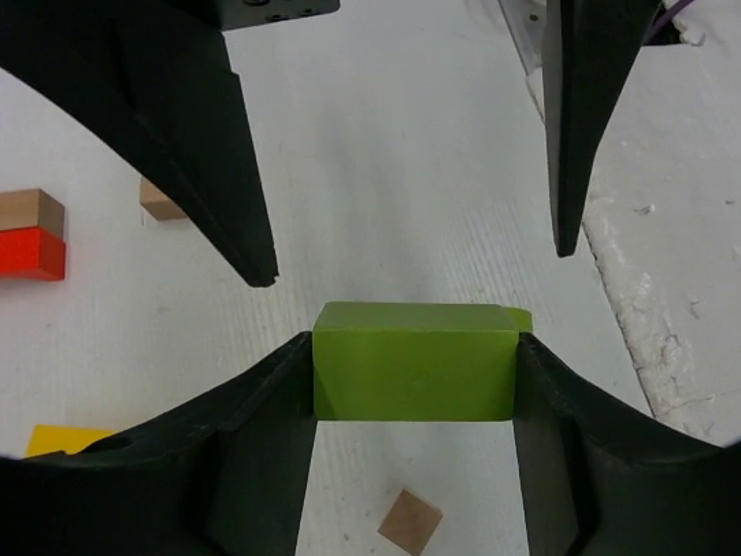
> What's the spatial distance between the block at pixel <411, 522> and the brown cube at pixel <18, 210> in metres?
0.297 m.
> Could a parallel gripper set to 0.06 m close around the block at pixel <411, 522>?
Yes.
> Tell me the distance from the viewpoint to the brown cube at pixel <18, 210>. Answer in metres.
0.318 m.
